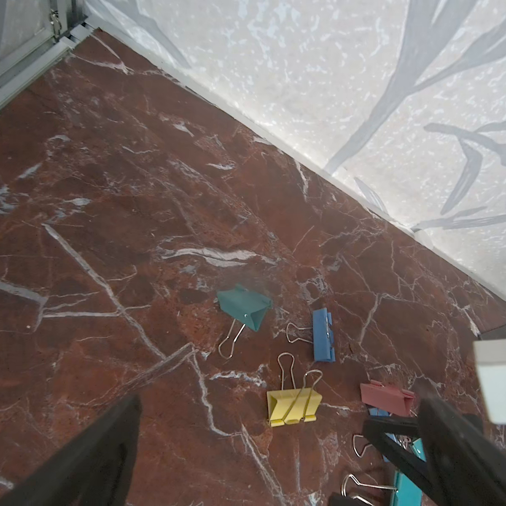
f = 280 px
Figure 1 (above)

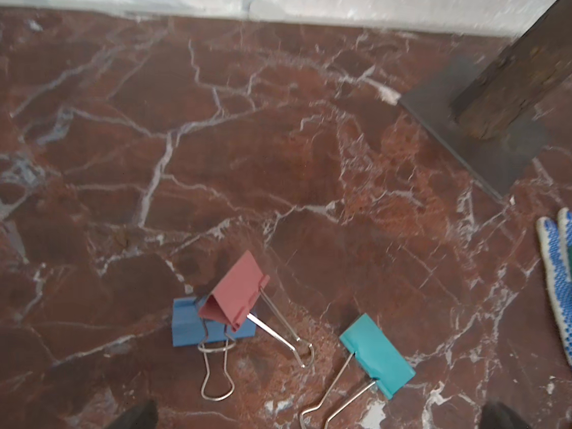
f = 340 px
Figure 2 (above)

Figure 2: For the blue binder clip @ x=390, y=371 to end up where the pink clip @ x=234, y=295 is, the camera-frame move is 100 millimeters left, 53 millimeters up and 25 millimeters back.
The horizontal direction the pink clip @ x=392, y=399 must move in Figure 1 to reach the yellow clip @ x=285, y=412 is left.
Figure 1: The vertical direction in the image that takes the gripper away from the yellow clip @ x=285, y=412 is up.
